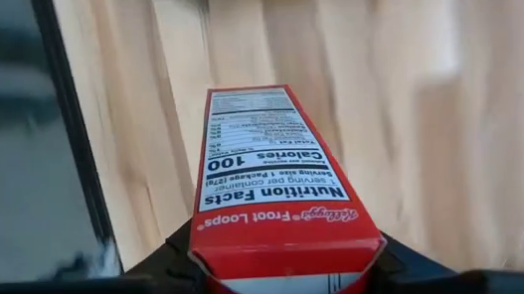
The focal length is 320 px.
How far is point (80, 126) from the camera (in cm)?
30.1
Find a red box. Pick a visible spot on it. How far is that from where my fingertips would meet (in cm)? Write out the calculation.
Where the fingertips would meet: pixel (273, 216), depth ≈ 10.9 cm
Red box: pixel (288, 242), depth ≈ 6.4 cm
Ahead = object depth − fingertip depth = 6.4 − 10.9 = -4.5 cm
Right of the fingertips ≈ -0.1 cm
Down from the fingertips ≈ -0.2 cm
Straight-line distance = √(ahead² + right² + down²) = √((-4.5)² + (-0.1)² + (-0.2)²) = 4.5 cm
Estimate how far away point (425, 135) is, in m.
0.24
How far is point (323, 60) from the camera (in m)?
0.25
